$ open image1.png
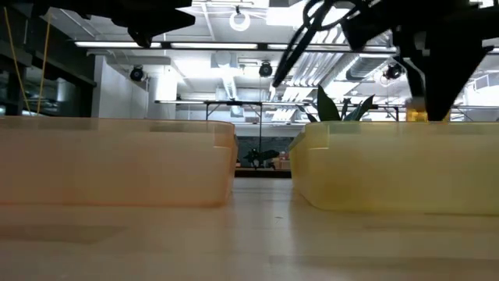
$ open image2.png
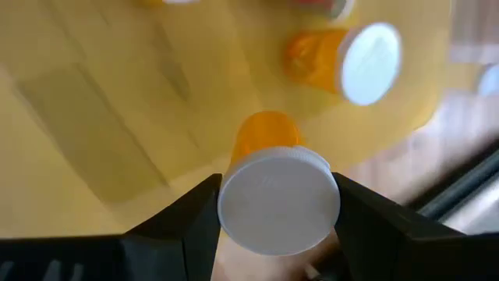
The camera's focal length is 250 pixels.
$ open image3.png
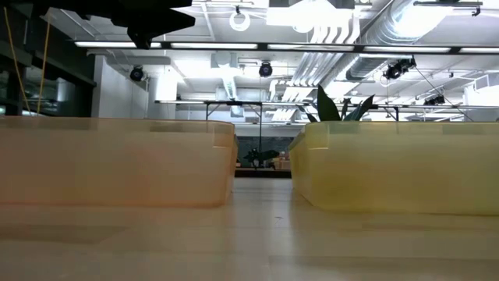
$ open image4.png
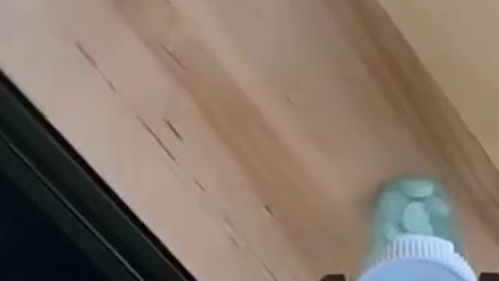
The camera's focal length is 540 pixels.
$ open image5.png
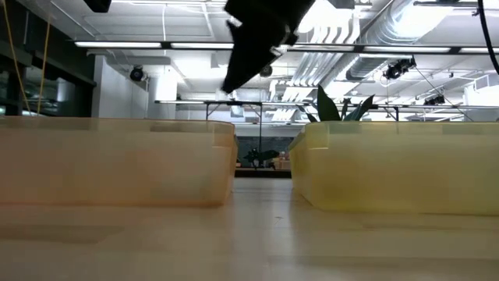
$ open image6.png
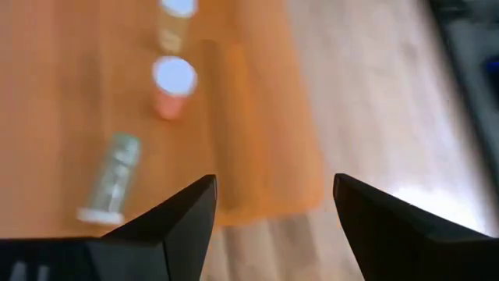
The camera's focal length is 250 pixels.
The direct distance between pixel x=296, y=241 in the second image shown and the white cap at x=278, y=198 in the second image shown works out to 1.9 cm.
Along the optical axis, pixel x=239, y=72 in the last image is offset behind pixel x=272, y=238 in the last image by 3.1 cm.
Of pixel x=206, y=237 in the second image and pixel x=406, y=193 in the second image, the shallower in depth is pixel x=206, y=237 in the second image.
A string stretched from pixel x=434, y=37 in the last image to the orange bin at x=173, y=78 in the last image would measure 38.7 cm.
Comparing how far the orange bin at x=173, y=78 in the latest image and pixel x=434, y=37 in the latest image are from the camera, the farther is pixel x=434, y=37 in the latest image.
